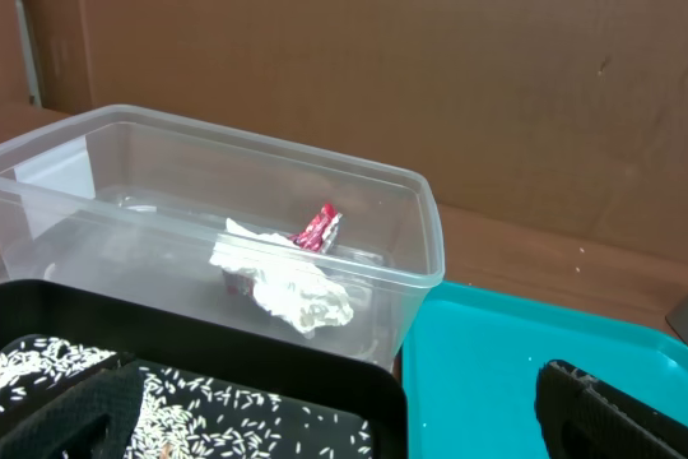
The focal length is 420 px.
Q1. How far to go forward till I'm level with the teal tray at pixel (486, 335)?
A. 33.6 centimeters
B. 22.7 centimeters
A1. B

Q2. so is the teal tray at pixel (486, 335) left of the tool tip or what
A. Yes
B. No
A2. B

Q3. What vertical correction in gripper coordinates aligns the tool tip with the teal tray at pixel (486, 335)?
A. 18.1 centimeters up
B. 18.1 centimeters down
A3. B

